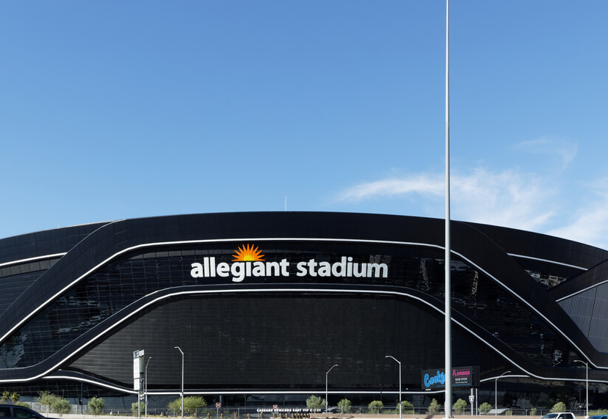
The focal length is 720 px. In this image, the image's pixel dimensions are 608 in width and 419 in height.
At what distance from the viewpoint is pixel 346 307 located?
7911 cm

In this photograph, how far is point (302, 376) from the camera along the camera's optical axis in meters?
78.9

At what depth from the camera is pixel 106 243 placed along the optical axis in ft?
259

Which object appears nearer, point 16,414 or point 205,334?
point 16,414

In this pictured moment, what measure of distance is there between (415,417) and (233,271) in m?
24.6

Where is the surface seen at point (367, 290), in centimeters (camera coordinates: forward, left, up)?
(7874, -696, -901)

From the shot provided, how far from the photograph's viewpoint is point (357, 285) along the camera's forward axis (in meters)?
78.7

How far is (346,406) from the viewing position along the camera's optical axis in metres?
75.1

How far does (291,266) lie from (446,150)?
53.5m

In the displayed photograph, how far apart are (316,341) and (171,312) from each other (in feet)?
53.5

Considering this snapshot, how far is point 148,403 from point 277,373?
1453cm

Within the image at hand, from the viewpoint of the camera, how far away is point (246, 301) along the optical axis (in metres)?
77.9

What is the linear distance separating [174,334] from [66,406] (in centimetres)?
1396

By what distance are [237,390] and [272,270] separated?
1380 cm

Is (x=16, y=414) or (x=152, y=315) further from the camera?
(x=152, y=315)

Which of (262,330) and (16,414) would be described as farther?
(262,330)

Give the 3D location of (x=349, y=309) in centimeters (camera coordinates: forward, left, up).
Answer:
(7918, -507, -1111)

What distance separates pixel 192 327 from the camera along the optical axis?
7818cm

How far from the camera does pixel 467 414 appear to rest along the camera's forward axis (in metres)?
72.0

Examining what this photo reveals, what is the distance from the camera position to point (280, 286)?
7760 centimetres

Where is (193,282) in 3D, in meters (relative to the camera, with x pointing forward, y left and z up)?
(78.15, 12.16, -8.11)
